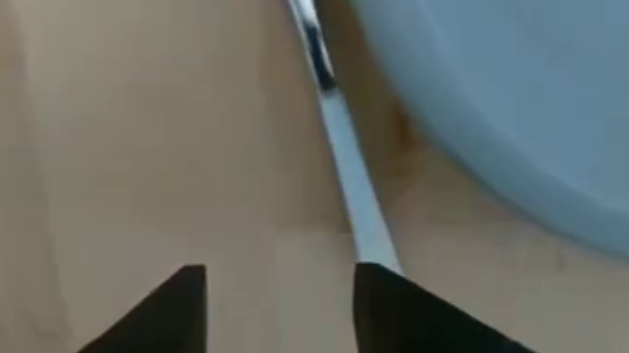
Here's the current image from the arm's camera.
Operator: Less than 6.7 centimetres between the lens and the tray at x=590, y=32? (yes/no)
Robot: No.
Operator: Less than 30 centimetres between the lens and pixel x=581, y=182? (yes/no)
Robot: Yes.
Operator: Less than 6 centimetres between the lens and pixel x=167, y=116? (yes/no)
Robot: No.
Operator: Less than 5 centimetres between the lens and pixel x=252, y=47? (yes/no)
Robot: No.
Operator: Less than 5 centimetres between the lens and pixel x=204, y=83? (yes/no)
Robot: No.
